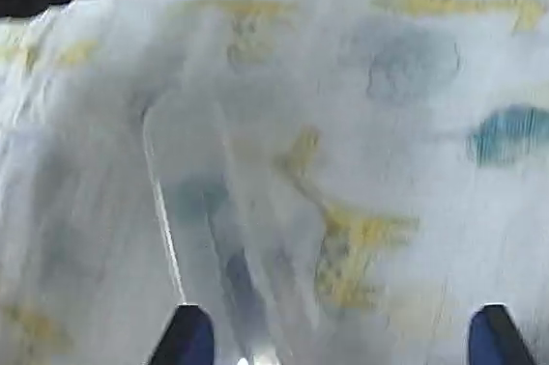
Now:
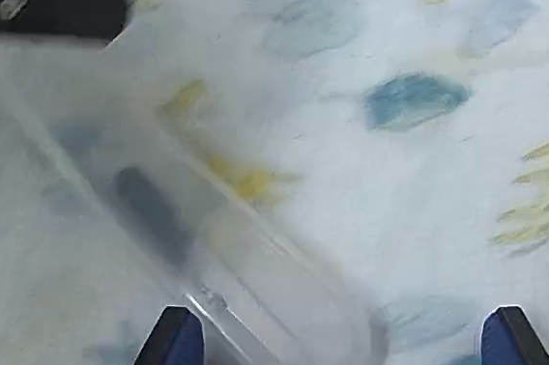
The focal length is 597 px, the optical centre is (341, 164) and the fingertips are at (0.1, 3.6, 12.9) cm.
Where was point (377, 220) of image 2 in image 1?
[489, 255]
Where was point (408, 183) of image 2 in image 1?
[515, 217]
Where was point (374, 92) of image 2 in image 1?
[477, 128]
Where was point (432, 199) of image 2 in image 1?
[539, 230]
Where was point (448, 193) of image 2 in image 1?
out of view
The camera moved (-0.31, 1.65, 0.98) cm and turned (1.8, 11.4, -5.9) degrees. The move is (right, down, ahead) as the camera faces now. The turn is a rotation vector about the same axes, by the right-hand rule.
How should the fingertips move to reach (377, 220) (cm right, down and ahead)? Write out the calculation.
In image 1: (489, 255)
Lens distortion: small
With the camera's turn undone = (489, 255) rotated by (-1.8, -11.4, 5.9) degrees = (357, 280)
Disparity in y = 280 - 220 = 60 px
Pixels from centre = 280 - 164 = 116 px
Depth = (focal length × move down - pixels from centre × move ahead) / disparity = (597 × 1.65 - 116 × 0.98) / 60 = (985.05 - 113.68) / 60 = 871.37 / 60 = 14.5 cm
Right of the camera = (x - centre x) × depth / focal length = (377 - 341) × 14.5 / 597 = 0.9 cm
Down from the camera = (y - centre y) × depth / focal length = (220 - 164) × 14.5 / 597 = 1.4 cm
Offset = (right, down, depth) - fingertips = (0.9, 1.4, 14.5) - (0.1, 3.6, 12.9) = (0.8, -2.2, 1.6) cm
Between the fingers? no
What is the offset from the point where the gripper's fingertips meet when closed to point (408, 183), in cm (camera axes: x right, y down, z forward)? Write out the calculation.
In image 1: (515, 217)
Lens distortion: small
With the camera's turn undone = (515, 217) rotated by (-1.8, -11.4, 5.9) degrees = (385, 245)
Disparity in y = 245 - 183 = 62 px
Pixels from centre = 245 - 164 = 81 px
Depth = (focal length × move down - pixels from centre × move ahead) / disparity = (597 × 1.65 - 81 × 0.98) / 62 = (985.05 - 79.38) / 62 = 905.67 / 62 = 14.6 cm
Right of the camera = (x - centre x) × depth / focal length = (408 - 341) × 14.6 / 597 = 1.6 cm
Down from the camera = (y - centre y) × depth / focal length = (183 - 164) × 14.6 / 597 = 0.5 cm
Offset = (right, down, depth) - fingertips = (1.6, 0.5, 14.6) - (0.1, 3.6, 12.9) = (1.5, -3.1, 1.7) cm
Between the fingers? no
